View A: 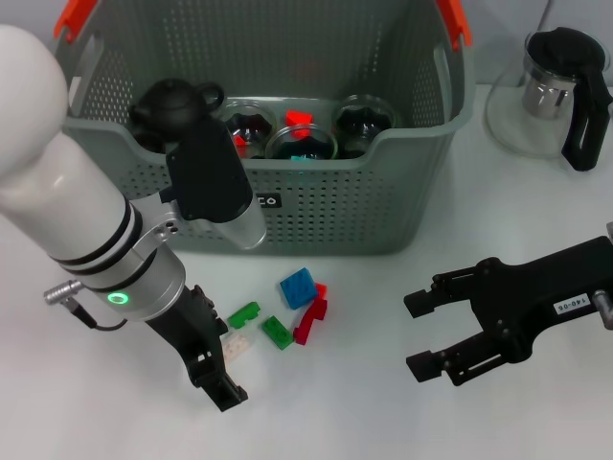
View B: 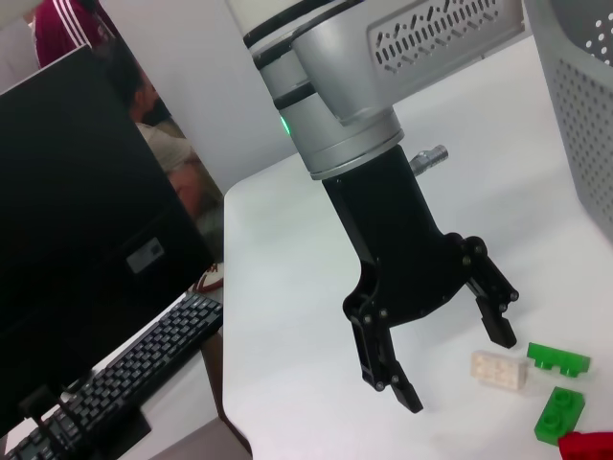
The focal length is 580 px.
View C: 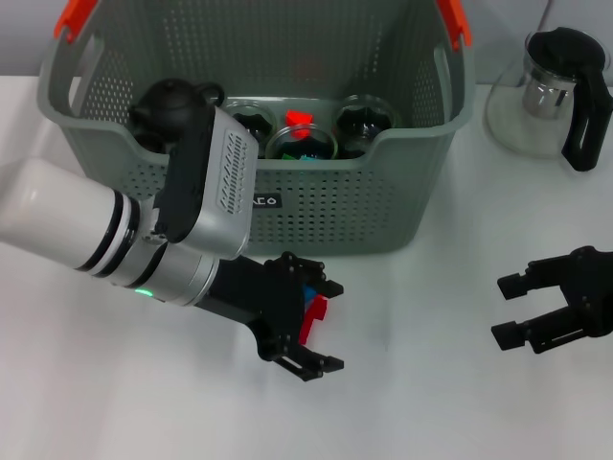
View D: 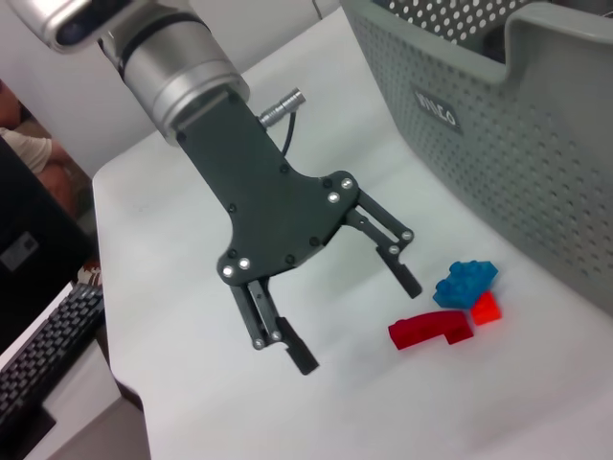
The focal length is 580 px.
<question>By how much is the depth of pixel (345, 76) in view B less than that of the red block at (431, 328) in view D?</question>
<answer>10.0cm</answer>
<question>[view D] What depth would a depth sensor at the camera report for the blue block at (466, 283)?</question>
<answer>35.4cm</answer>
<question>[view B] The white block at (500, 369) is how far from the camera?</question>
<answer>36.6cm</answer>
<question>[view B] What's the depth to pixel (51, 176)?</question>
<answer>66.5cm</answer>
